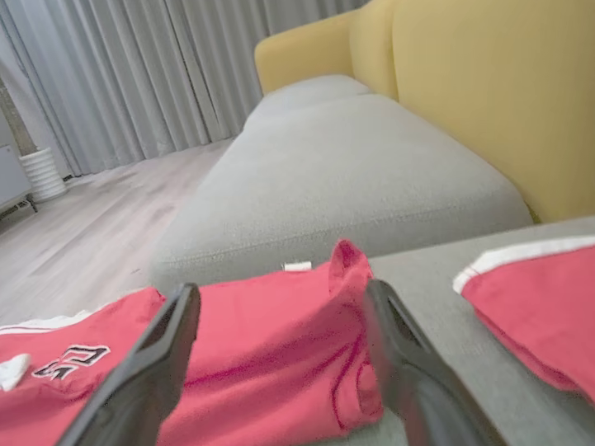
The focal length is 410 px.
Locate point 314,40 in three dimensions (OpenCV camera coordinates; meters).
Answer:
(0.096, -1.107, 2.597)

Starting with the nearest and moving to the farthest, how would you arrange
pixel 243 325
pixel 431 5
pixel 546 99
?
pixel 243 325 < pixel 546 99 < pixel 431 5

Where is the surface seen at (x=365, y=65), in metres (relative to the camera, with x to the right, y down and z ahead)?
(0.300, -0.694, 1.891)

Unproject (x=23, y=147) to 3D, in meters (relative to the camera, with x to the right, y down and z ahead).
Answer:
(-2.013, -0.561, 2.926)

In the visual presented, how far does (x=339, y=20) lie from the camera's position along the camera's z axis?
101.12 inches

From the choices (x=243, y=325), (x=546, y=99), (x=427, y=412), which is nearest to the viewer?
(x=427, y=412)

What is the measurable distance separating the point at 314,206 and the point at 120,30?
3439 millimetres

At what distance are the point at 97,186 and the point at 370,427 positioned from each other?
10.672ft

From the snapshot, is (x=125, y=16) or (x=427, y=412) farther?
(x=125, y=16)

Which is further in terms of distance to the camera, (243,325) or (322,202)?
(322,202)

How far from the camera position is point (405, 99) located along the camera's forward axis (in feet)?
4.432

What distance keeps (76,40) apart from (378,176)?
362.1cm

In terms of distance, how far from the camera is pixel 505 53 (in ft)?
1.992

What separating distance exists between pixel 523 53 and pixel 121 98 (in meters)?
3.542

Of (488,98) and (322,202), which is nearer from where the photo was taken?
(322,202)

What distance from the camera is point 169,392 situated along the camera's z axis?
7.9 centimetres

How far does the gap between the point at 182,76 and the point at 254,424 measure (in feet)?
11.864

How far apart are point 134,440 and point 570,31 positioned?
0.563 meters

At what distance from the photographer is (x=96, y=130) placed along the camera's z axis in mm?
3580

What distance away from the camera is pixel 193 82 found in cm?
345.2

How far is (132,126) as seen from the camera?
11.716 feet

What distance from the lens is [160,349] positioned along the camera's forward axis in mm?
80

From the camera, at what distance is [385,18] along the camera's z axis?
1.460 meters
